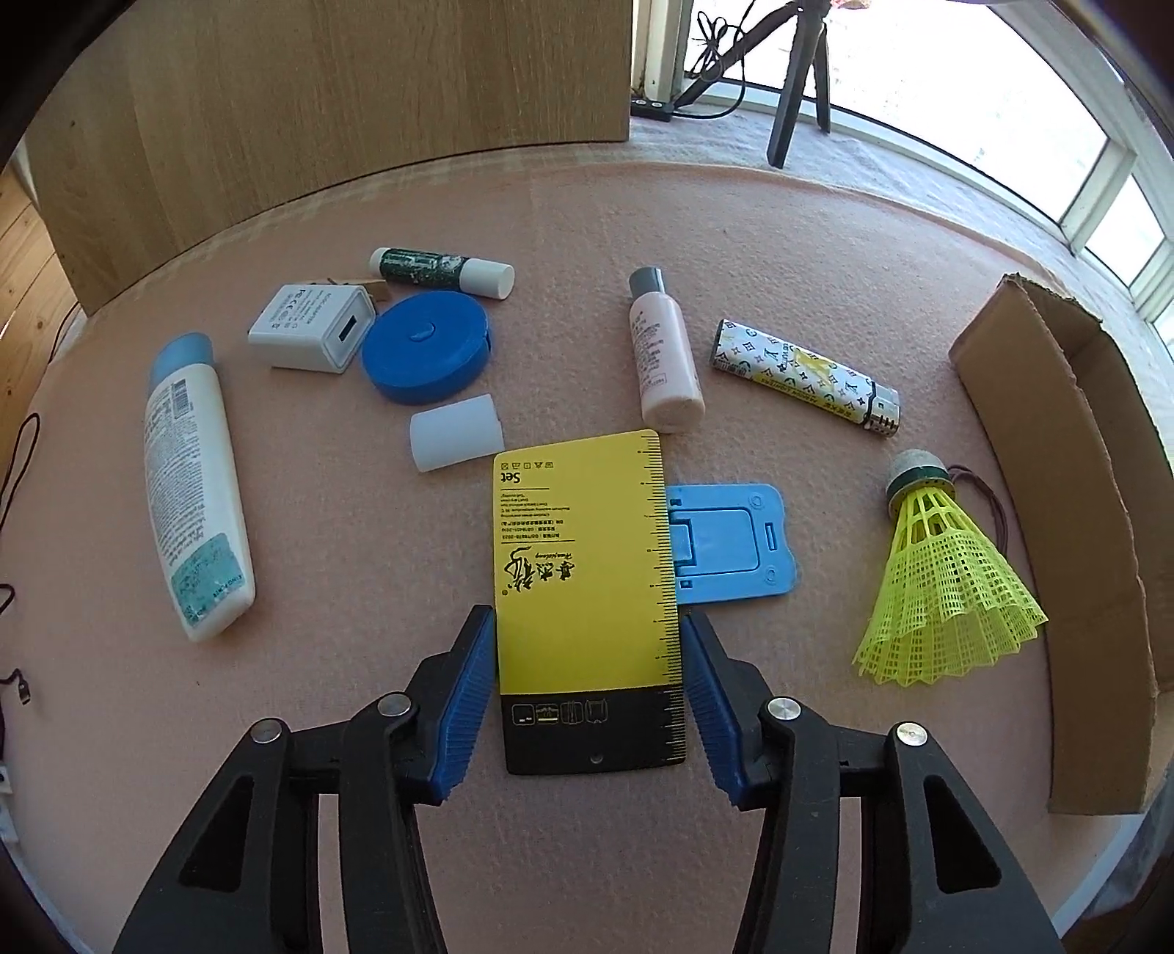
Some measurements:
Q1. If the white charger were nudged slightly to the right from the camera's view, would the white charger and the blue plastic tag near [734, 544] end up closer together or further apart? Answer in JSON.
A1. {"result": "closer together"}

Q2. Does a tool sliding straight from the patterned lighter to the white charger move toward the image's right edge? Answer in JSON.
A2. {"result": "no"}

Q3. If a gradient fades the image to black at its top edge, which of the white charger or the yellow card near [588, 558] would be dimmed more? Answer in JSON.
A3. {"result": "the white charger"}

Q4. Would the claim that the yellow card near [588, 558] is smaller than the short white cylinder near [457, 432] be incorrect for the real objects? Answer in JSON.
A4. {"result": "yes"}

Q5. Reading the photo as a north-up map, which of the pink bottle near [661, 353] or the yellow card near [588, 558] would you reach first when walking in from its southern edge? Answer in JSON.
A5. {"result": "the yellow card"}

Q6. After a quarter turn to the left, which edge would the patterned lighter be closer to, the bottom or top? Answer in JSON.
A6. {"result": "top"}

